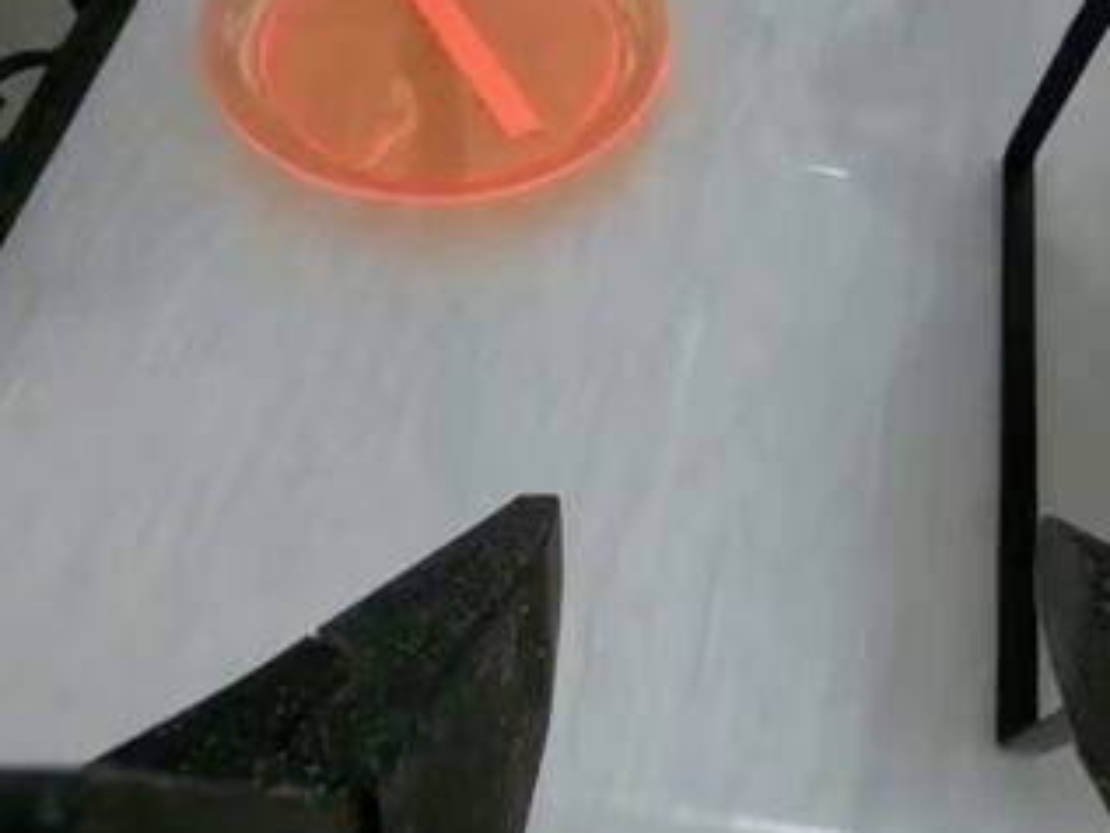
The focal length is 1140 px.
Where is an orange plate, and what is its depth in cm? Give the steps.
Position in the image: (439, 29)
Endpoints: (204, 31), (667, 31)
Apparent size = 667 - 204 = 463 px
Real size ≈ 15.4 cm
Distance from the camera = focal length · real size / apparent size = 1140 · 15.4 / 463 = 37.9 cm
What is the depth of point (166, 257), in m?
0.342
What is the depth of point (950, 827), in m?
0.277
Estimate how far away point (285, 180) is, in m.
0.359
